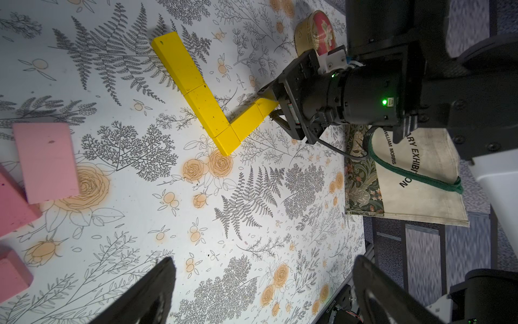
The distance separating the block at (47, 187) from the fingertips is 18 centimetres.
